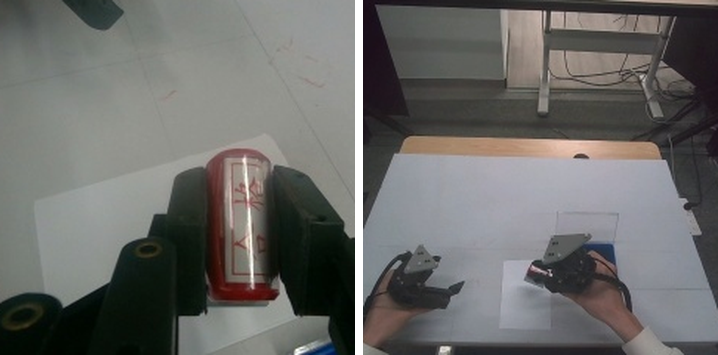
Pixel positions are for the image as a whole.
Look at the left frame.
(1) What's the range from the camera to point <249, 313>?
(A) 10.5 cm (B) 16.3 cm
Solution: (B)
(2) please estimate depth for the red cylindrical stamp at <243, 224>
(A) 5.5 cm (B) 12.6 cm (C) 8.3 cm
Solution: (C)
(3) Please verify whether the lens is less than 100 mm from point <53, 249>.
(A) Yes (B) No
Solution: (B)
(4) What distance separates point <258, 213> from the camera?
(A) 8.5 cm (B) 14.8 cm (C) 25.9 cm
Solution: (A)
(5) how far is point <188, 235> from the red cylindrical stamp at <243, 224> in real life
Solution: 1.9 cm
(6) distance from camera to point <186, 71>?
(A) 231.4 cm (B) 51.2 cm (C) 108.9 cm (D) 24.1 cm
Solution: (D)
